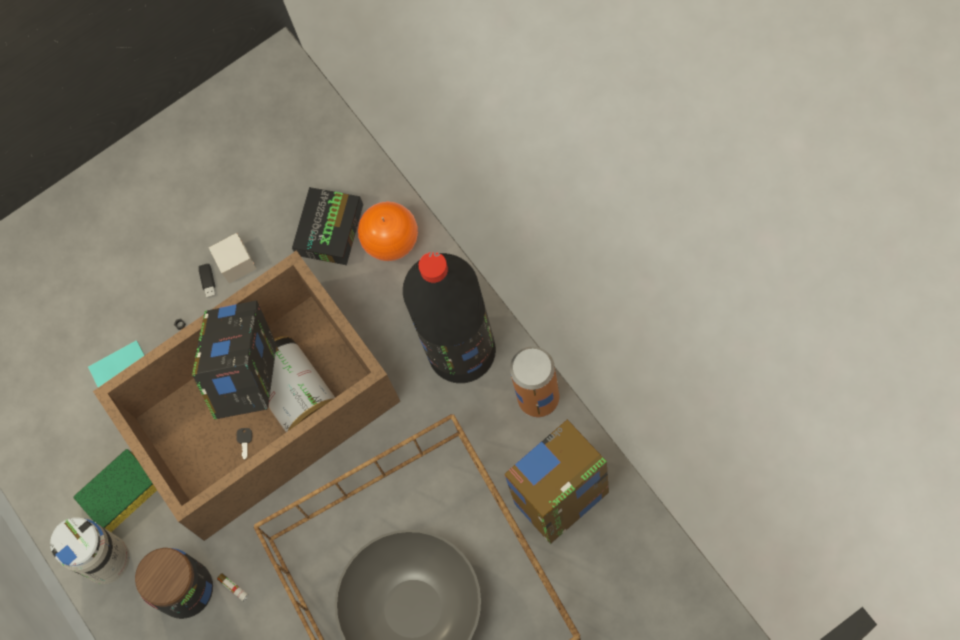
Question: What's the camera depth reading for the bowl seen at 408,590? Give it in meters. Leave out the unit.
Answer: 1.94

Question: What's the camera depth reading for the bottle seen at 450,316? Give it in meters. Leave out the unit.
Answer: 1.79

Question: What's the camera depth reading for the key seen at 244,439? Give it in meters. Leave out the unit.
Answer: 2.02

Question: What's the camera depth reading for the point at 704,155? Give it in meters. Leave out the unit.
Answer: 2.79

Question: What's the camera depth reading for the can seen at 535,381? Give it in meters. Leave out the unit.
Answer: 1.87

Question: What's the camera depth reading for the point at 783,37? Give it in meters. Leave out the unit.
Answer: 2.84

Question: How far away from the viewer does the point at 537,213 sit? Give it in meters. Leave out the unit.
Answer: 2.78

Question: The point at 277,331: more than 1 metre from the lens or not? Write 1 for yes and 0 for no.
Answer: 1

